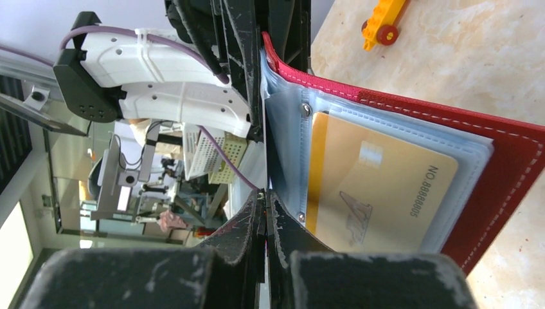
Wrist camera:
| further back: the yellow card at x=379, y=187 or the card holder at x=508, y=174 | yellow card |
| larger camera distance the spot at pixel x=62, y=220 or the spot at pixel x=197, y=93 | spot at pixel x=62, y=220 |
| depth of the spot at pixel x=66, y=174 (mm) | 4063 |
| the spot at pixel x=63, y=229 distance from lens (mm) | 4412 |
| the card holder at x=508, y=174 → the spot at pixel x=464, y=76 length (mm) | 258 |
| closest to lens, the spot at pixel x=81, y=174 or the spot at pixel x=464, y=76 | spot at pixel x=464, y=76 |
